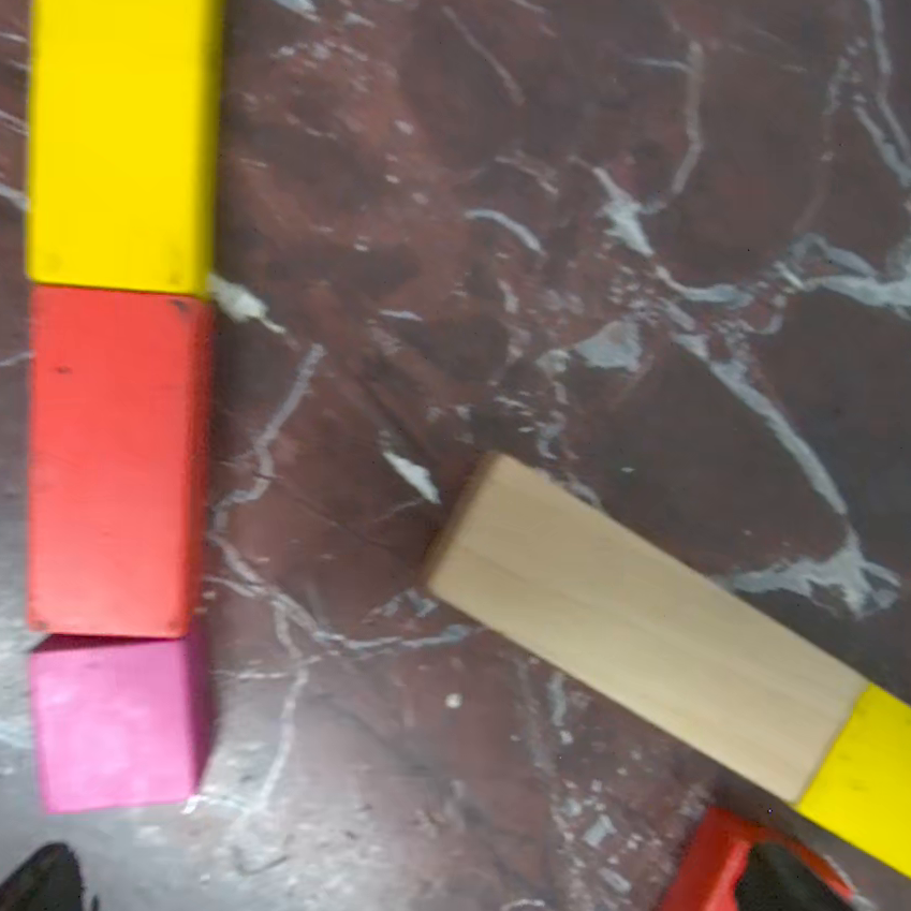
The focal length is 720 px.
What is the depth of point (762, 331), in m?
0.158
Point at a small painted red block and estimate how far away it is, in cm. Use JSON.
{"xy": [119, 372], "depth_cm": 13.3}
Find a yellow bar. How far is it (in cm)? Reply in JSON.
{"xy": [907, 792], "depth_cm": 15.3}
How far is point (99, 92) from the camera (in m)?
0.129
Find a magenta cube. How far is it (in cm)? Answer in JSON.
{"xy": [119, 694], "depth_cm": 13.8}
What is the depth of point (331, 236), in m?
0.149
